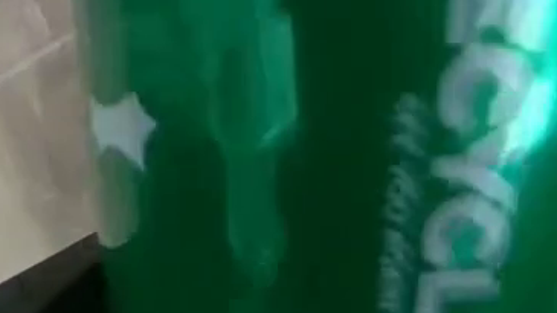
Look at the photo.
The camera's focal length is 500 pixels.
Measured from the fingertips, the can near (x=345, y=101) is 6 cm away.
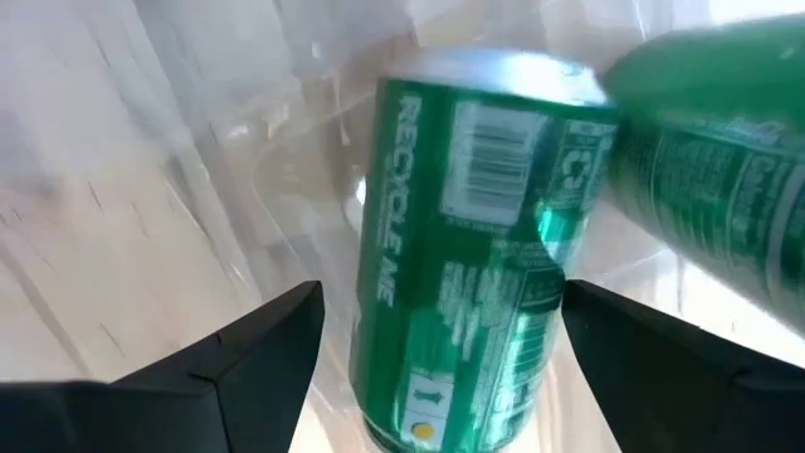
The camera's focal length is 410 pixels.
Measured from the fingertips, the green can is 3 cm away.
